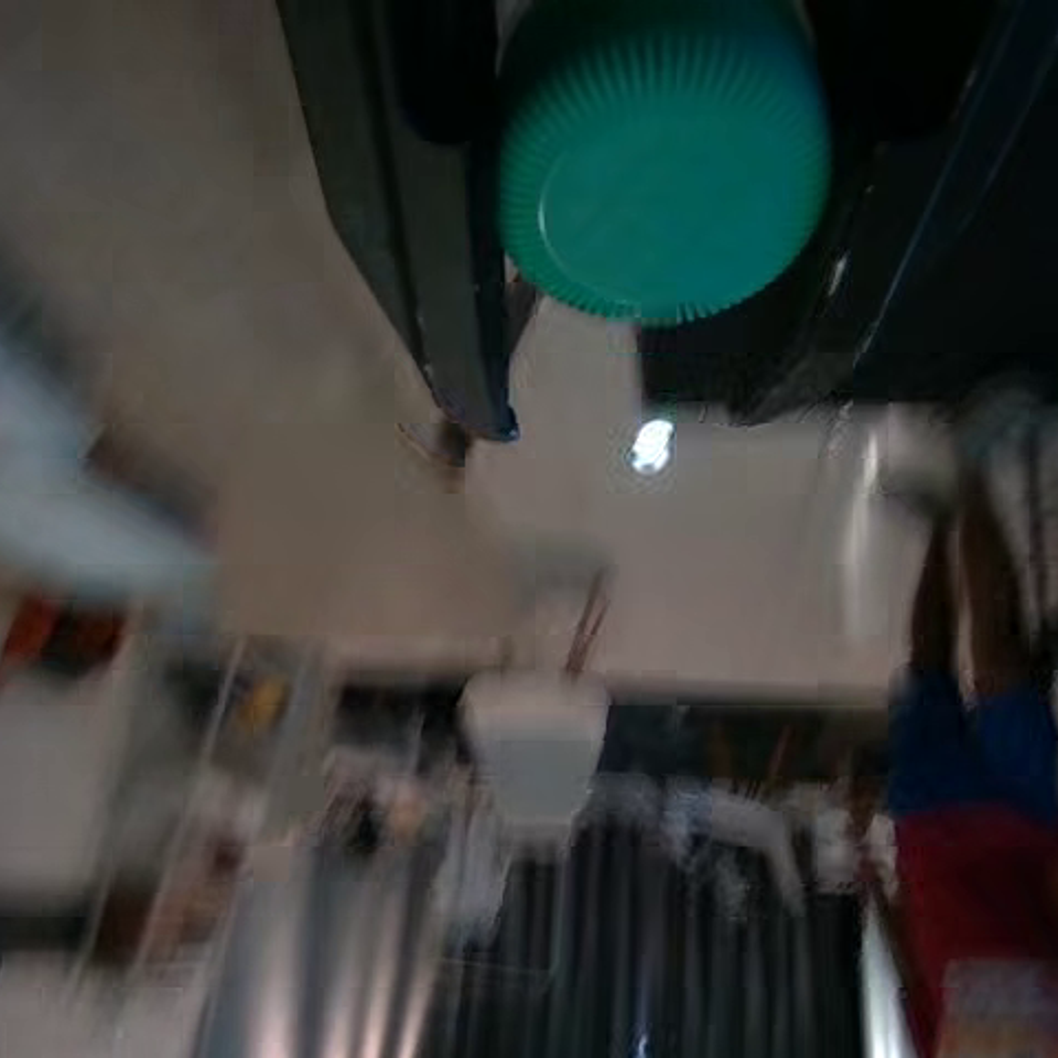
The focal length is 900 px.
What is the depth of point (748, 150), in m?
0.068
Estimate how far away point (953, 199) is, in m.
0.062
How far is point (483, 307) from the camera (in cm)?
7.3
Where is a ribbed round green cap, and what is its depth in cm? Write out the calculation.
Position in the image: (664, 126)
Endpoints: (501, 160), (829, 160)
Apparent size = 829 - 501 = 328 px
Physical size ≈ 2.6 cm
Distance from the camera = focal length · physical size / apparent size = 900 · 2.6 / 328 = 7.1 cm
